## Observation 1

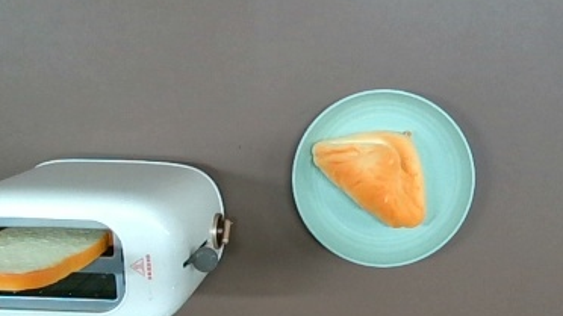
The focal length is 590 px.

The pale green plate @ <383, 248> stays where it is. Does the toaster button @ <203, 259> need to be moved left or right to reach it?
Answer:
right
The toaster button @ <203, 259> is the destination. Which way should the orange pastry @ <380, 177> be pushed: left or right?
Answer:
left
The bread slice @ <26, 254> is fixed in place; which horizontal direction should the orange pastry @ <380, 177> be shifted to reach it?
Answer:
left
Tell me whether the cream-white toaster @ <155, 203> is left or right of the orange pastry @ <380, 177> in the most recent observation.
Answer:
left
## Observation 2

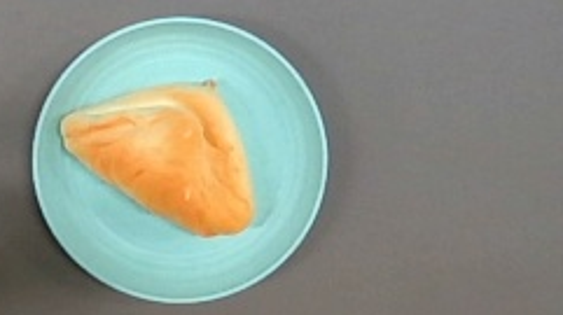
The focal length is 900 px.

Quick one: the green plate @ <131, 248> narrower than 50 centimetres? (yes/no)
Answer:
yes
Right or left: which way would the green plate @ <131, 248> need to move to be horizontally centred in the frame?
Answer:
right
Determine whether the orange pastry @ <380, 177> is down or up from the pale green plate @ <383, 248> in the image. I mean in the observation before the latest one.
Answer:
up
